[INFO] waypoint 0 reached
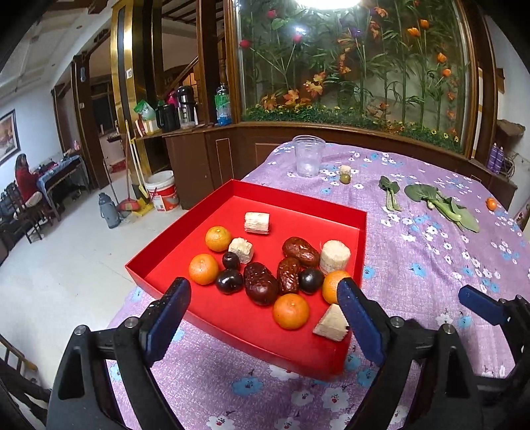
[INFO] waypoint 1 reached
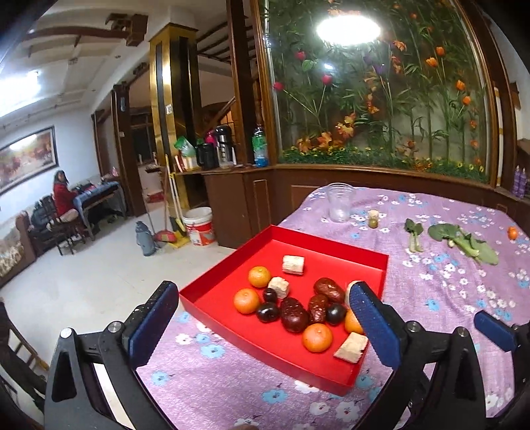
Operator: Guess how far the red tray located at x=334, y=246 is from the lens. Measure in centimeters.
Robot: 34.3 centimetres
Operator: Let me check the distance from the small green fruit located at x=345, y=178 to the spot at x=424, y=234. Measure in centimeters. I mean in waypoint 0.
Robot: 21.4 centimetres
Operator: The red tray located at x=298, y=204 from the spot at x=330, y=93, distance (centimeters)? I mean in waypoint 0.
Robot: 120.9 centimetres
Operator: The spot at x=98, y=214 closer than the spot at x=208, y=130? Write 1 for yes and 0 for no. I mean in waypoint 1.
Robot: 0
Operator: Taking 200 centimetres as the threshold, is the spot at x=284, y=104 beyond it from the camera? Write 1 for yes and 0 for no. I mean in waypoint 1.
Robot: 0
